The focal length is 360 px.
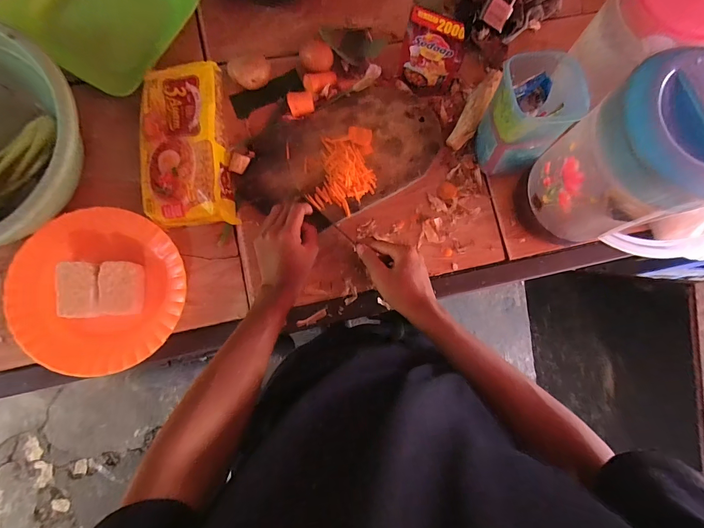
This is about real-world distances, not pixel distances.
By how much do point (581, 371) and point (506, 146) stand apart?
766 millimetres

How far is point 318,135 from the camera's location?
22.03 inches

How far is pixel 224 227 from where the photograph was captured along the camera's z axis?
54.9 cm

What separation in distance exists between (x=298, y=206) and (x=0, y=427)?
5.004ft

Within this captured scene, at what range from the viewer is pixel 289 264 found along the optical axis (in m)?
0.483

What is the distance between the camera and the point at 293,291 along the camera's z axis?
0.491 m

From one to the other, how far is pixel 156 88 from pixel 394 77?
0.358m

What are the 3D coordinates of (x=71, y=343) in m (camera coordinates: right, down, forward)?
(-0.370, 0.105, 0.497)

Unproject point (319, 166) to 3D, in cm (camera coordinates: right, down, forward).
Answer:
(-4.8, -14.8, 55.2)

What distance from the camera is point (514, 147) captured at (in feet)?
1.642

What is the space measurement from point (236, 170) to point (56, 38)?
31.2 centimetres

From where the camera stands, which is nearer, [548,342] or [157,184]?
[157,184]

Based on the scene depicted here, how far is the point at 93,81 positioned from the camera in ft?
1.776

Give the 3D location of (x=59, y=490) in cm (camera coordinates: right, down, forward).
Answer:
(-100.9, 78.7, 129.3)

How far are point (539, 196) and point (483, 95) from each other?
0.619ft

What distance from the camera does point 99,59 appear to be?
1.794 feet

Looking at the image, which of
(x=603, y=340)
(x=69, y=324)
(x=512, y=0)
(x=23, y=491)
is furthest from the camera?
(x=23, y=491)

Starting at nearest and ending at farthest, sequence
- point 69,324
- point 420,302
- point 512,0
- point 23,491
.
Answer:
1. point 420,302
2. point 69,324
3. point 512,0
4. point 23,491

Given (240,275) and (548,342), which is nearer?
(240,275)

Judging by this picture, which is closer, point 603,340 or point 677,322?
point 677,322

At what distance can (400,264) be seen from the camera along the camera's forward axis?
1.497 feet

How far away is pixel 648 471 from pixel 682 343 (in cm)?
57.5

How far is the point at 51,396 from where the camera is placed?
1304 mm
